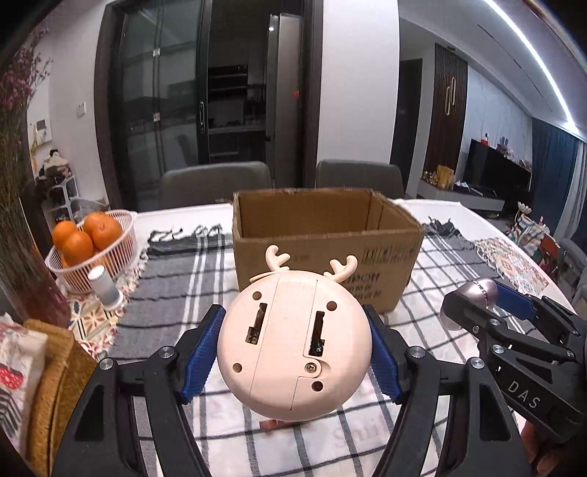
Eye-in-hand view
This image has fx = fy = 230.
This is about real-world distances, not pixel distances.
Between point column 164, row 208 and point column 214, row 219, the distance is 21.9 cm.
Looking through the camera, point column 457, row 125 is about 203.9 cm away.
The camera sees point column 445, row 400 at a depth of 19.3 cm.
